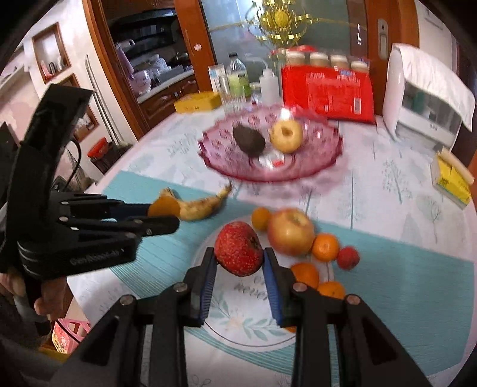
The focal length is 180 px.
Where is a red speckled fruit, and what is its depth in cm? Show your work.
Location: (238, 249)
Opposite edges: (216, 258), (259, 241)
Span in pixels = √((259 − 216)² + (258 − 241)²) = 46 px
Physical span ≈ 2.8 cm
Depth = focal length × physical span / span in pixels = 180 × 2.8 / 46 = 11.0 cm
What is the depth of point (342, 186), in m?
0.298
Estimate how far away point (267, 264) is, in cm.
10.1
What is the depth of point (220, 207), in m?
0.316
